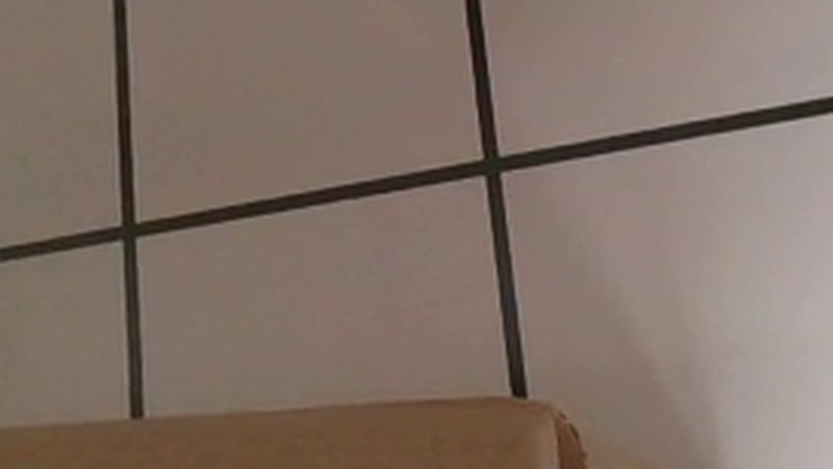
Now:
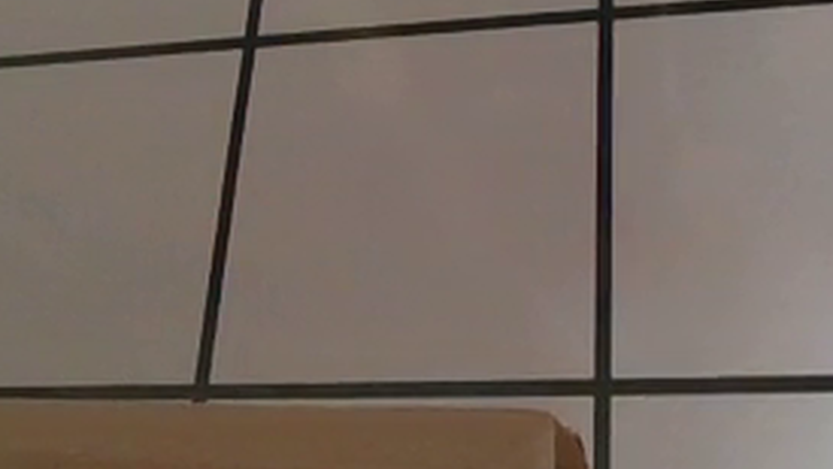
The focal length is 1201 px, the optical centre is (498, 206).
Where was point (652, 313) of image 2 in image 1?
[530, 87]
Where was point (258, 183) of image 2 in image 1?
[149, 27]
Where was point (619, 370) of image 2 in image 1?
[505, 147]
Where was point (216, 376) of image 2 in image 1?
[140, 217]
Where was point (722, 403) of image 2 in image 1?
[603, 162]
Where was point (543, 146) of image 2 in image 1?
out of view
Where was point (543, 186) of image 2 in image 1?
out of view
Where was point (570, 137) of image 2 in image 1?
out of view
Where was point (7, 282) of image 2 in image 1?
out of view
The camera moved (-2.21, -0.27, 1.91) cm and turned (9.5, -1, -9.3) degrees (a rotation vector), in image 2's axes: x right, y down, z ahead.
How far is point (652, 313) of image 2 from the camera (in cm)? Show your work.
Match in image 1: (530, 87)
Lens distortion: small
Corrected for the turn = (530, 87) rotated by (-9.5, 1, 9.3) degrees = (553, 294)
Shift in x = 553 - 652 = -99 px
Pixels from centre = 553 - 498 = 55 px
Depth = (focal length × move right - pixels from centre × move ahead) / shift = (1201 × (-2.21) - 55 × 1.91) / (-99) = (-2654.21 - 105.05) / (-99) = -2759.26 / (-99) = 27.9 cm
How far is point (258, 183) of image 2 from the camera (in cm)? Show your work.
Match in image 1: (149, 27)
Lens distortion: small
Corrected for the turn = (149, 27) rotated by (-9.5, 1, 9.3) degrees = (193, 176)
Shift in x = 193 - 258 = -65 px
Pixels from centre = 193 - 498 = -305 px
Depth = (focal length × move right - pixels from centre × move ahead) / shift = (1201 × (-2.21) - (-305) × 1.91) / (-65) = (-2654.21 - (-582.55)) / (-65) = -2071.66 / (-65) = 31.9 cm
